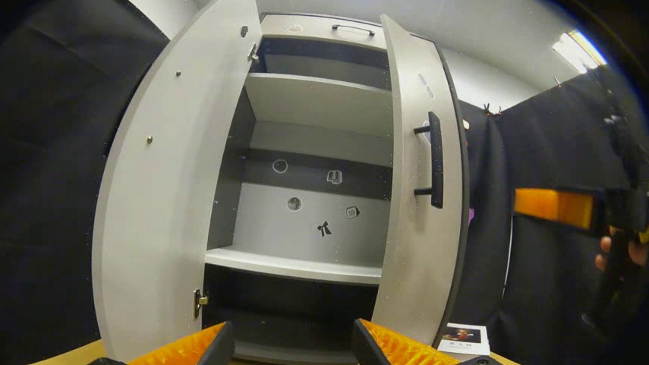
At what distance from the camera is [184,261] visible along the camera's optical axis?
293mm

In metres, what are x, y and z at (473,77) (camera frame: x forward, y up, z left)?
(1.311, 0.872, -1.050)

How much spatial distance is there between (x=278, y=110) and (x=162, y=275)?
575 millimetres

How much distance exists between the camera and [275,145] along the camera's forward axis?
71.8 cm

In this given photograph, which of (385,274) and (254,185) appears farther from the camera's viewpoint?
(254,185)

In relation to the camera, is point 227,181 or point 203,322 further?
point 227,181

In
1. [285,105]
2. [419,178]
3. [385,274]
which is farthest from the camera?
[285,105]

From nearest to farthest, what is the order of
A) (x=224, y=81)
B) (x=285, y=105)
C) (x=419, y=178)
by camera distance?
(x=419, y=178) → (x=224, y=81) → (x=285, y=105)

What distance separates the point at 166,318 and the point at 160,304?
0.107ft

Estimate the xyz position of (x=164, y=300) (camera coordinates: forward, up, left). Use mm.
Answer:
(223, -164, 202)

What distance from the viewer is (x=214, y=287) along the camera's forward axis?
0.446 metres

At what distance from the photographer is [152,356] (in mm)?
65

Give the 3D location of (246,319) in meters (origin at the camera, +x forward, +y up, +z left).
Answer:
(0.486, -0.382, 0.188)

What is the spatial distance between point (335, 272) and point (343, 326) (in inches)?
10.88

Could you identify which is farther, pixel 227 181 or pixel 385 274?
pixel 227 181

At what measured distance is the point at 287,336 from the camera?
433 millimetres

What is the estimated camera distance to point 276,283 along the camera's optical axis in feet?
1.992

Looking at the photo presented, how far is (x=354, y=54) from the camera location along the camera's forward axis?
0.595 metres

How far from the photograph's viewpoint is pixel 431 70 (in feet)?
1.453

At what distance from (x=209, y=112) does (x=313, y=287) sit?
1.852 feet

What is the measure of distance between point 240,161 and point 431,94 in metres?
0.495

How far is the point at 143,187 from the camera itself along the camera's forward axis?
0.644ft

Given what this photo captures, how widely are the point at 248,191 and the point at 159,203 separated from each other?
1.473 feet
